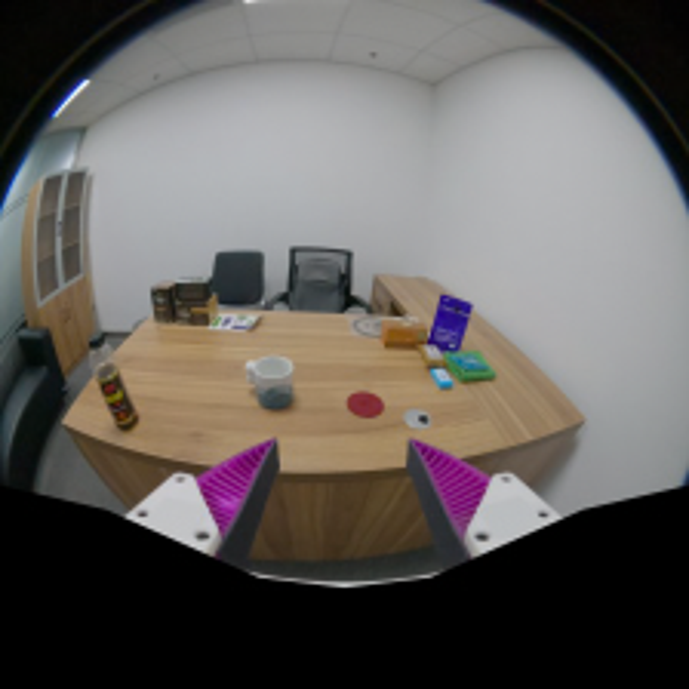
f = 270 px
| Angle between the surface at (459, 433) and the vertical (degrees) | 90 |
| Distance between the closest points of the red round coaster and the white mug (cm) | 13.4 |
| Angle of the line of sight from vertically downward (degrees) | 61 |
